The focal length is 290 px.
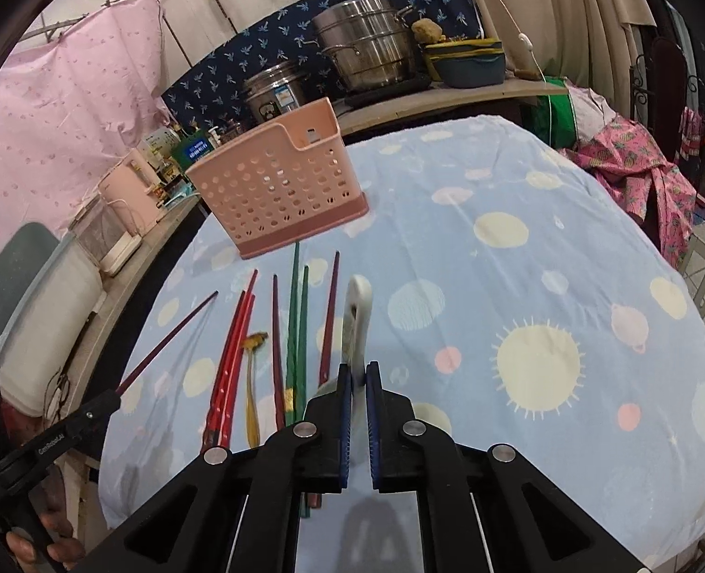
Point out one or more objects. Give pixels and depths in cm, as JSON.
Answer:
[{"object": "white ceramic spoon", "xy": [358, 310], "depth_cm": 10.0}, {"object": "basket", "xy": [278, 184], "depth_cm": 30.5}, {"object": "gold spoon", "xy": [253, 384], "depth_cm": 22.7}, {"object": "light blue spotted tablecloth", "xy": [520, 268], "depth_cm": 20.6}, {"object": "pink kettle", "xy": [129, 189], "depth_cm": 62.5}]

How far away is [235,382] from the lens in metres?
0.233

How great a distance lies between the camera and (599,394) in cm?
12.0

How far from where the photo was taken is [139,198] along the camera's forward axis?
0.657 metres

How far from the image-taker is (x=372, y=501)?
0.442ft

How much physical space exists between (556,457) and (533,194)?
0.263m

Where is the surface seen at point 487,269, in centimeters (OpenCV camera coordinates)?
(11.0, -1.5, 21.8)

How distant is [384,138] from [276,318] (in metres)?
0.449

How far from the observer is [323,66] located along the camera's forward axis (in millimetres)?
956

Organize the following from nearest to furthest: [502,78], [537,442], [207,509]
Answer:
[207,509] < [537,442] < [502,78]

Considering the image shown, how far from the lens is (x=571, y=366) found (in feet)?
0.461

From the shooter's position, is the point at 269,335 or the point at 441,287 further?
the point at 269,335

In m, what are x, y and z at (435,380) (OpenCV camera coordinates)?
(0.054, 0.060, 0.175)

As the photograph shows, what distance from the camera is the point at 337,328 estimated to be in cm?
23.6

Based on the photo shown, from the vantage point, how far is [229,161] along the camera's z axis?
27.7 cm

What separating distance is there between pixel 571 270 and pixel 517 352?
0.091 m

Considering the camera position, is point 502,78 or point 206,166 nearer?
point 206,166

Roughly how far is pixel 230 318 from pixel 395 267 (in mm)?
188
